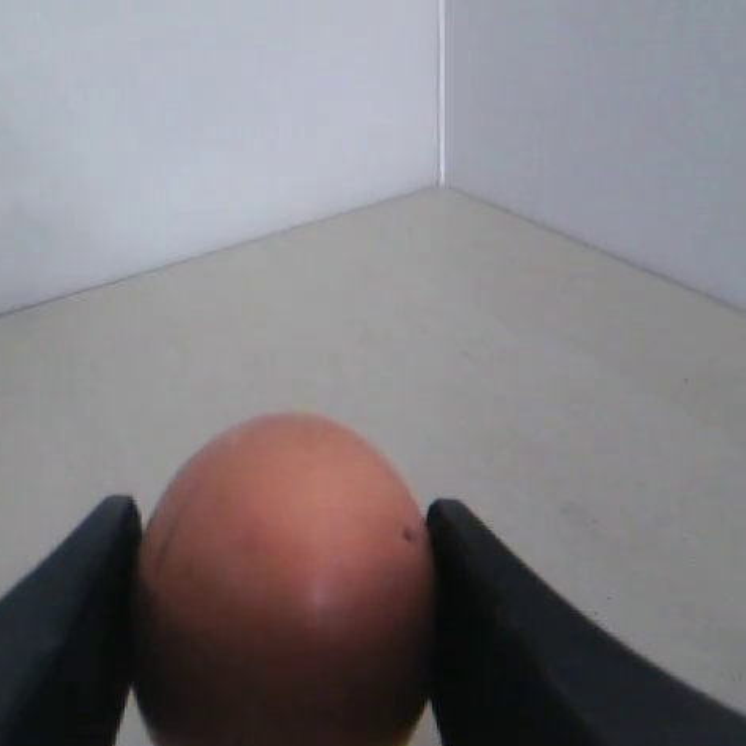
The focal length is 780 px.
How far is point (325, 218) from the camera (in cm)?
66.9
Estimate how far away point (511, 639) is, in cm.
8.1
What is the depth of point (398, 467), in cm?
38.3
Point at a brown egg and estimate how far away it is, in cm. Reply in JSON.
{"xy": [283, 606], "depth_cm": 8.6}
